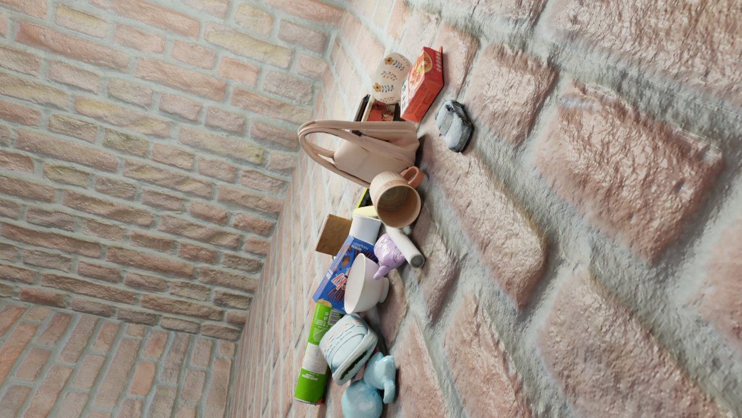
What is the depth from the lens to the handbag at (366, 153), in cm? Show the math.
Opposite edges: (299, 142), (419, 144)
True size parallel to the image plane ~ 24.6 cm
Size in the image = sqrt((419 - 299)**2 + (144 - 142)**2) = 120 px
Focal length ~ 530 px
Depth = focal length * true size / size in the image = 530 * 24.6 / 120 = 108.7 cm
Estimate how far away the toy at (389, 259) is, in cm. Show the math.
Opposite edges: (373, 278), (404, 257)
True size parallel to the image plane ~ 7.1 cm
Size in the image = sqrt((404 - 373)**2 + (278 - 257)**2) = 37 px
Depth = focal length * true size / size in the image = 530 * 7.1 / 37 = 101.7 cm
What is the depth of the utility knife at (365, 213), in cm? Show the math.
Opposite edges: (352, 213), (378, 215)
True size parallel to the image plane ~ 5.9 cm
Size in the image = sqrt((378 - 352)**2 + (215 - 213)**2) = 26 px
Depth = focal length * true size / size in the image = 530 * 5.9 / 26 = 120.3 cm
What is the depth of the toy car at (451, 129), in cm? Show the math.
Opposite edges: (441, 101), (465, 148)
True size parallel to the image plane ~ 8.7 cm
Size in the image = sqrt((465 - 441)**2 + (148 - 101)**2) = 53 px
Depth = focal length * true size / size in the image = 530 * 8.7 / 53 = 87.0 cm
